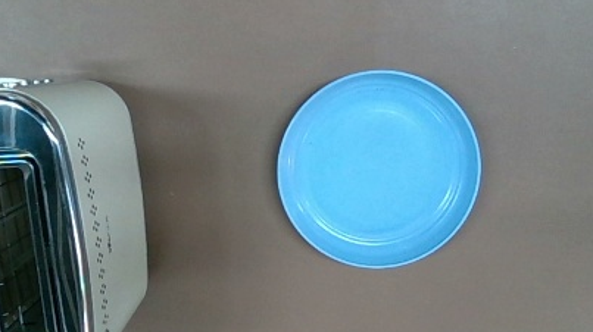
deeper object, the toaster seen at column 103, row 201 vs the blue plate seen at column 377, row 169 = the blue plate
